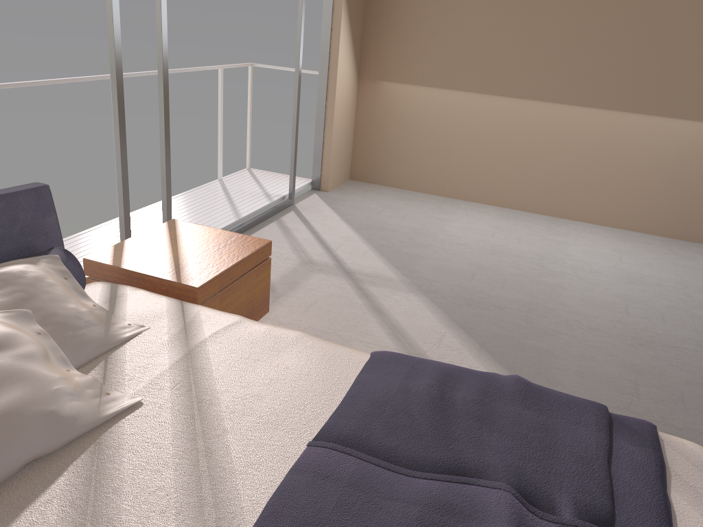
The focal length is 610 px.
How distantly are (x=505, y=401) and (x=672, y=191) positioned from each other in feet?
14.3

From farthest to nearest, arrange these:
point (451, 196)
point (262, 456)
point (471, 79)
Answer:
1. point (451, 196)
2. point (471, 79)
3. point (262, 456)

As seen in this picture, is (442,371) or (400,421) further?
(442,371)

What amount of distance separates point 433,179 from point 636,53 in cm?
204

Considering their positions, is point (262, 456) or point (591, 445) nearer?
point (262, 456)

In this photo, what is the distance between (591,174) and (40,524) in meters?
5.25

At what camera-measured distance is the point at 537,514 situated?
1374 mm

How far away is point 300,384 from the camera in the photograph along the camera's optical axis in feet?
5.98

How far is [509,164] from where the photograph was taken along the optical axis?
5.71 metres

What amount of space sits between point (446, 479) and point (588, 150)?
4.66m

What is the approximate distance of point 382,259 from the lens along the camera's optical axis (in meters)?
4.36

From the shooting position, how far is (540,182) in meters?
5.67

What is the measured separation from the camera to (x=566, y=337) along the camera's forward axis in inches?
137

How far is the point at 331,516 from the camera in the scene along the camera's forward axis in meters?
1.33

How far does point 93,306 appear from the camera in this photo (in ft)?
6.68

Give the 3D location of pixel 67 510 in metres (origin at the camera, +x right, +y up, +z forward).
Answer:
(-0.61, -0.53, 1.31)

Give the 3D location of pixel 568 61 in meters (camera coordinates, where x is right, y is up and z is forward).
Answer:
(1.87, 1.74, 5.25)

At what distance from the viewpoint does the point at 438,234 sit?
16.3 feet

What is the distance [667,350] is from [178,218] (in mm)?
3377

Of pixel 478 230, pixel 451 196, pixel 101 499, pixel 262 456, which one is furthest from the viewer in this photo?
pixel 451 196

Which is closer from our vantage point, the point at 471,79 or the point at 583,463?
the point at 583,463

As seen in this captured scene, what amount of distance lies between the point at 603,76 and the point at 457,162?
57.4 inches

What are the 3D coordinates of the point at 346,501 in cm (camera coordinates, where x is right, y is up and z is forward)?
(-1, -54, 138)
